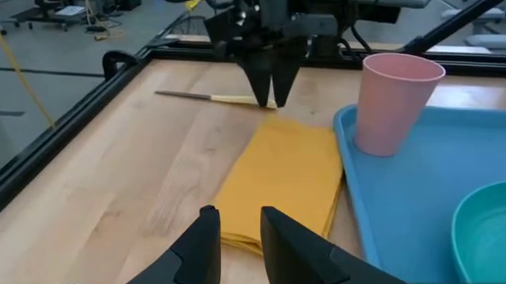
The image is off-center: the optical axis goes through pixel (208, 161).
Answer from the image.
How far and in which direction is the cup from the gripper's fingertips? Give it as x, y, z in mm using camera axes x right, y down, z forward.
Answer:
(198, -71, 247)
